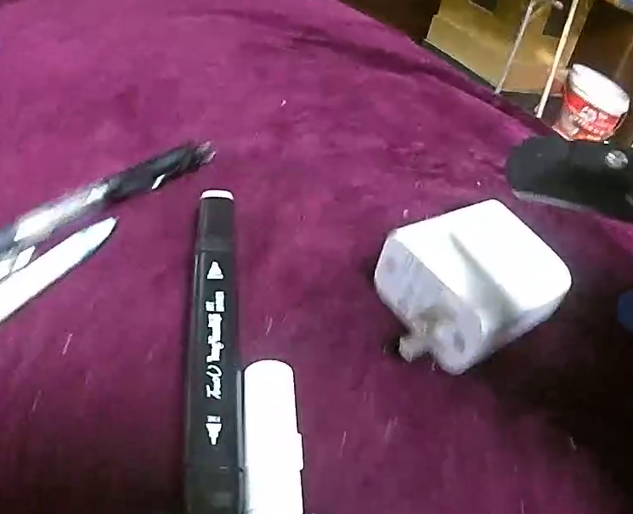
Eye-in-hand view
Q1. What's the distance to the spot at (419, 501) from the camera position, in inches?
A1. 5.1 in

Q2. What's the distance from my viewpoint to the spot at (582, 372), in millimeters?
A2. 178 mm

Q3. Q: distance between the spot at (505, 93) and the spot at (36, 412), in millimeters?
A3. 2049 mm

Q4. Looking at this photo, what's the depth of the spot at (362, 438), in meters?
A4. 0.142 m

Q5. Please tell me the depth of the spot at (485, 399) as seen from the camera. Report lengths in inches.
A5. 6.3 in

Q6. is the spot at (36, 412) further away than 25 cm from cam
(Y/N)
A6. N

